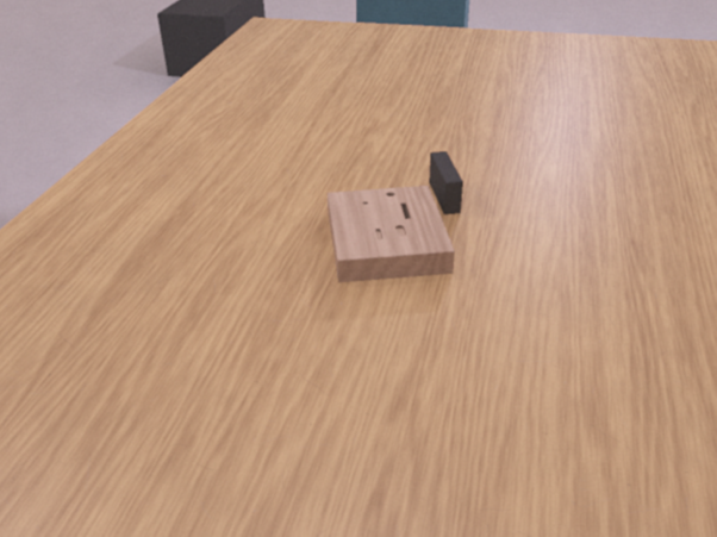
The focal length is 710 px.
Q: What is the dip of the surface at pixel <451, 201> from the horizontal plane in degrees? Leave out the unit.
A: 90
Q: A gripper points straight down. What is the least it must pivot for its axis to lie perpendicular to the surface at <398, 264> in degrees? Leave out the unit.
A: 90
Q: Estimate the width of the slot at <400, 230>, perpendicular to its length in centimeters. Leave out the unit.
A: 0.7
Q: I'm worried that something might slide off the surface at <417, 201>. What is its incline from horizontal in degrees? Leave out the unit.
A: 0
